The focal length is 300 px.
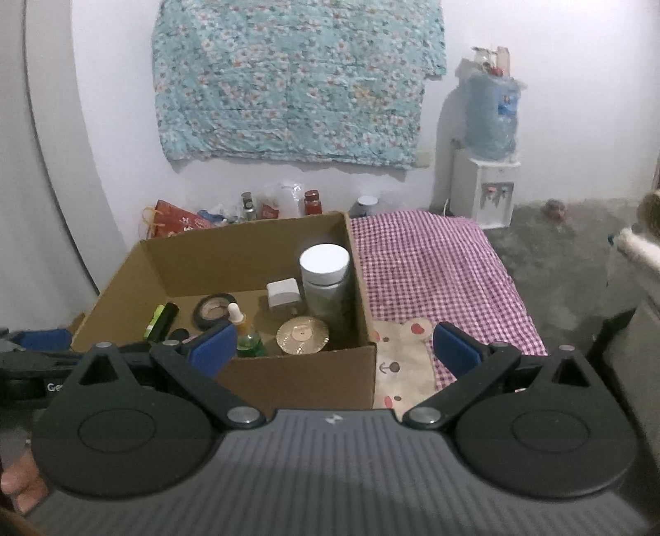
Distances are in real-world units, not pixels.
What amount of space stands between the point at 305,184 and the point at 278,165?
0.543ft

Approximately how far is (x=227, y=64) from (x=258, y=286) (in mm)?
1183

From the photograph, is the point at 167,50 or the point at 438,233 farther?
the point at 167,50

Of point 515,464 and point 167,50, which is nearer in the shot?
point 515,464

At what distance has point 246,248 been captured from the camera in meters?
0.40

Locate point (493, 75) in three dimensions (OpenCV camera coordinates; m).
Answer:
(0.694, -0.766, 1.025)

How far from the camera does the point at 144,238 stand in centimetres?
107.4

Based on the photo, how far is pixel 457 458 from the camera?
42 millimetres

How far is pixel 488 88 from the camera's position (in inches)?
41.34

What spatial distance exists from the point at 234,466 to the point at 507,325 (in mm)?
374

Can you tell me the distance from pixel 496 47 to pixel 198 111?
1.48 m

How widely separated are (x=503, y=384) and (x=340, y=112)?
1.39m

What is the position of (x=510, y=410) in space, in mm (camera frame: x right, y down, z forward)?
(38, 34, 51)

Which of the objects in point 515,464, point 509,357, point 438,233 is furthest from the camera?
point 438,233

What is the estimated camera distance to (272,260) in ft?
1.36

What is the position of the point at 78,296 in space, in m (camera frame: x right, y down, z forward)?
(-1.090, 0.186, 0.966)

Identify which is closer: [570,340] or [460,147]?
[570,340]

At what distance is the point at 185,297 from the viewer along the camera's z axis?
436 mm

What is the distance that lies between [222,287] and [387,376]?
0.27 metres

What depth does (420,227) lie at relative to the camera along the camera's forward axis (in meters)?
0.54

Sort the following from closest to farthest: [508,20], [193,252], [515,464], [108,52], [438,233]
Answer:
[515,464] < [193,252] < [438,233] < [108,52] < [508,20]

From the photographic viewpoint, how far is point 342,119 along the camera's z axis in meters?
1.31

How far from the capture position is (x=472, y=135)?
1247mm
